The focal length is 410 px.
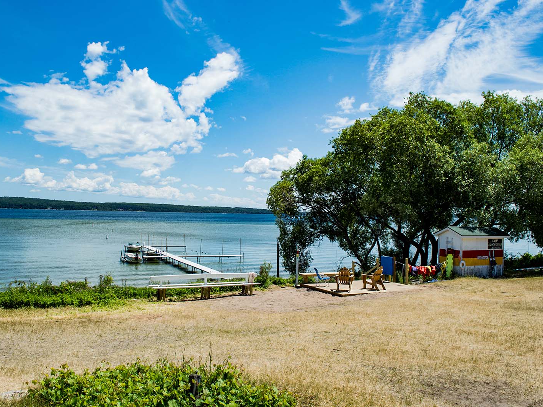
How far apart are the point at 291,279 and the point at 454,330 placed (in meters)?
12.1

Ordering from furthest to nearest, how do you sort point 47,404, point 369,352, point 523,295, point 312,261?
point 312,261, point 523,295, point 369,352, point 47,404

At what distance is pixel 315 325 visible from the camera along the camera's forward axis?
39.7 ft

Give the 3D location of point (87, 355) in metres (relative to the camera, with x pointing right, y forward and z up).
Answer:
(-4.07, 8.93, -3.35)

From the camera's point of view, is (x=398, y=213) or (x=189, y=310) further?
(x=398, y=213)

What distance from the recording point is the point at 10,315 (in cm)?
1375

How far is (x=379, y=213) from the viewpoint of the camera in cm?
2547

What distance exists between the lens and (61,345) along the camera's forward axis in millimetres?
9819

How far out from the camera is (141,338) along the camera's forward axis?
10.6 metres

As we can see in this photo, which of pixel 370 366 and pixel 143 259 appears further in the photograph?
pixel 143 259

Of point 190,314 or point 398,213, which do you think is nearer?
point 190,314

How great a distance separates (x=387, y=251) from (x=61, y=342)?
23.7 m

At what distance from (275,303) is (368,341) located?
7051 millimetres

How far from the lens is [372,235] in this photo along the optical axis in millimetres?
28547

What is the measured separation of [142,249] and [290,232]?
24.5 m

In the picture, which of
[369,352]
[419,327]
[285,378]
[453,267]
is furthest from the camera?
[453,267]

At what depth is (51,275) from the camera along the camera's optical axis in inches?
1226

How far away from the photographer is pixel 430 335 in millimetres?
10554

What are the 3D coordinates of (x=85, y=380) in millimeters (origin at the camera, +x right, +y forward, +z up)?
(-2705, 5878, -2569)

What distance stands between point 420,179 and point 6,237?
219 feet

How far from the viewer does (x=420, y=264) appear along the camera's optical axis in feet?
97.9

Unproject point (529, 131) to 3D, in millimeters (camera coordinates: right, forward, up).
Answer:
(17678, 28651, 4937)

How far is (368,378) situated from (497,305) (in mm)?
9660
